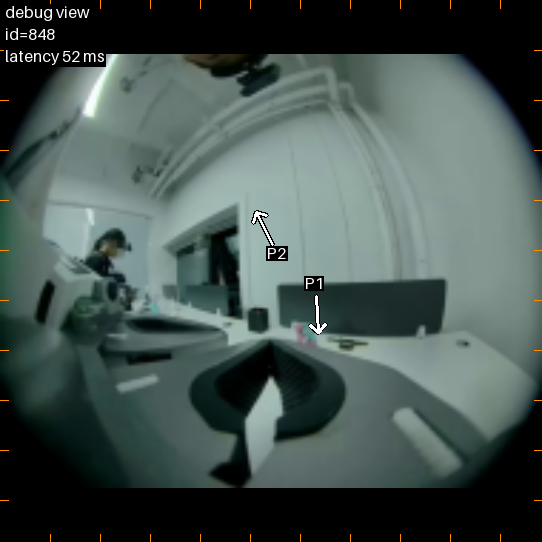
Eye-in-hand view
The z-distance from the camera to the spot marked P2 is 104 centimetres.
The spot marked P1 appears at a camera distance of 58 centimetres.
